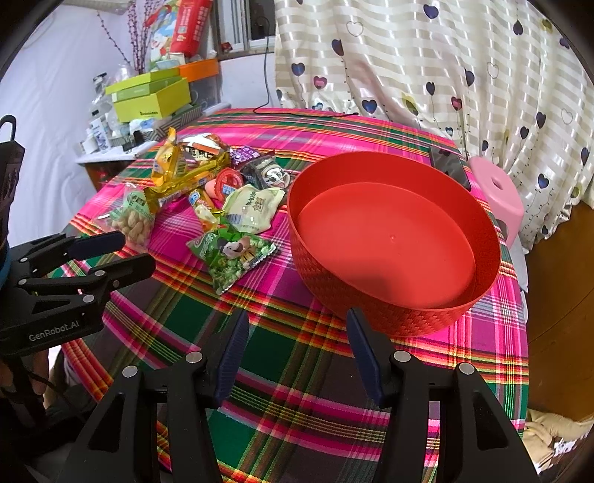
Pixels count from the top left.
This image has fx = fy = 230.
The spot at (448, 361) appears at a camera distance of 14.5 centimetres.
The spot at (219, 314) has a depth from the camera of 18.5 centimetres.
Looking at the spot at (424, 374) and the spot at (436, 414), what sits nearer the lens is the spot at (424, 374).
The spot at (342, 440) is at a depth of 11.6 centimetres.
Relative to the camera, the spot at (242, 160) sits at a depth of 30.7 centimetres.
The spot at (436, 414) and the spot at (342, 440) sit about 7.8 centimetres from each other.
